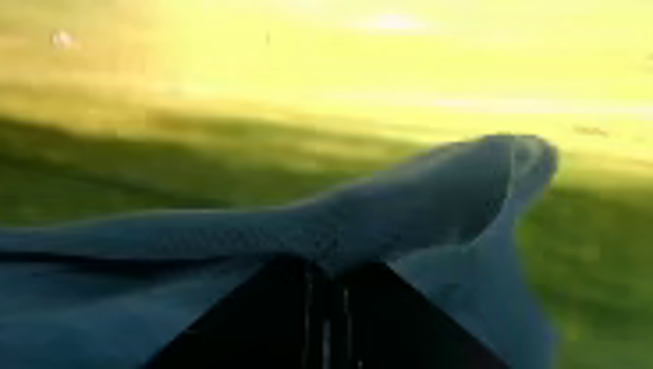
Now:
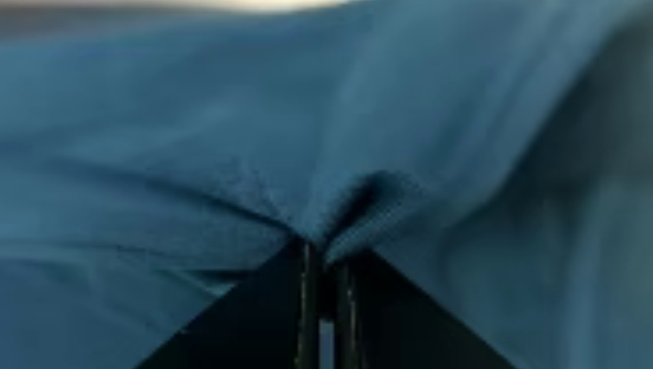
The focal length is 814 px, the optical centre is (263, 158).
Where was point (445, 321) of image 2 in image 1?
on the gripper
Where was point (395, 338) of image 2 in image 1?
on the gripper
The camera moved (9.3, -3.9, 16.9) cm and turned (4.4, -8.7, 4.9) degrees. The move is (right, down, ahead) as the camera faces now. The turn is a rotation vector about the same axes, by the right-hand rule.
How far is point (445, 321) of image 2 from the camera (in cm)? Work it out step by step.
Same point in image 1: it moves with the camera, so can't triangulate
Estimated depth ≈ 13.0 cm
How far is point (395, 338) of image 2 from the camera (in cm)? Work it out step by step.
Same point in image 1: it moves with the camera, so can't triangulate
Estimated depth ≈ 12.3 cm
